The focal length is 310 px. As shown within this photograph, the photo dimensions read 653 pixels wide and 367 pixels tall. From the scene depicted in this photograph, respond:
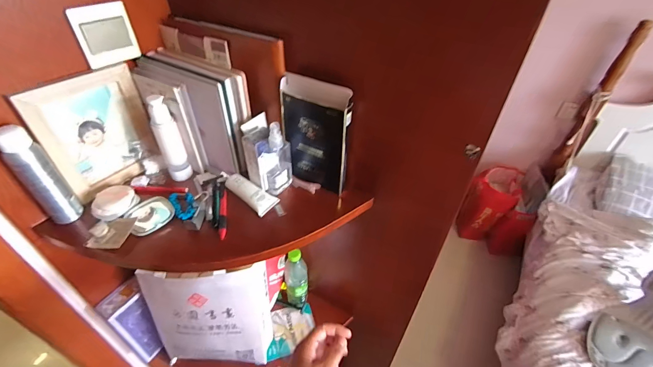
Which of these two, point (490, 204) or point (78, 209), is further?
point (490, 204)

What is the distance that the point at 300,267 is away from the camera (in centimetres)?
83.8

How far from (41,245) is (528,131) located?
198.4 centimetres

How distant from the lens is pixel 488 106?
1.299ft

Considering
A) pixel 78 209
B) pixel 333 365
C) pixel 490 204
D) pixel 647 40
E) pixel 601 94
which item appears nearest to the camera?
pixel 333 365

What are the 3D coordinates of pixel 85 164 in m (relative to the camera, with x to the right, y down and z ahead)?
(-0.418, -0.034, 0.536)

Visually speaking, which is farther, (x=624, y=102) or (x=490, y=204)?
(x=490, y=204)

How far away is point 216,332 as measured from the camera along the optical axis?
710 mm

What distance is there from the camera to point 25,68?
44.4cm

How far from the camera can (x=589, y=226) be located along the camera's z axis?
1268 millimetres

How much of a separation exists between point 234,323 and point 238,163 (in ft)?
1.22

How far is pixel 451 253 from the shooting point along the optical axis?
1813 mm

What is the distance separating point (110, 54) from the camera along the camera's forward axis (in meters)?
0.50

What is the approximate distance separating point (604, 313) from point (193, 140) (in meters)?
1.39

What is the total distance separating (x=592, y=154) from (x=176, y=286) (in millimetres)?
1870

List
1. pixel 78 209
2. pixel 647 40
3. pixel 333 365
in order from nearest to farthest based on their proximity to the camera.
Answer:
pixel 333 365 → pixel 78 209 → pixel 647 40

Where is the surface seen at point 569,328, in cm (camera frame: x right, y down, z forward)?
(78.7, 47.0, 100.3)

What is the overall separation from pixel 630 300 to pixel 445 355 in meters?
0.82

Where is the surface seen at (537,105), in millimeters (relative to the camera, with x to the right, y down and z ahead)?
(1095, -406, 1601)

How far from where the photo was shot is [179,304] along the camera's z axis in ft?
2.18

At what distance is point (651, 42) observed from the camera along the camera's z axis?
1.21 m

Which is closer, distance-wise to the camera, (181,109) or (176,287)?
(181,109)

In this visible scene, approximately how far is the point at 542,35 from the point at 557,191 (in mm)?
804
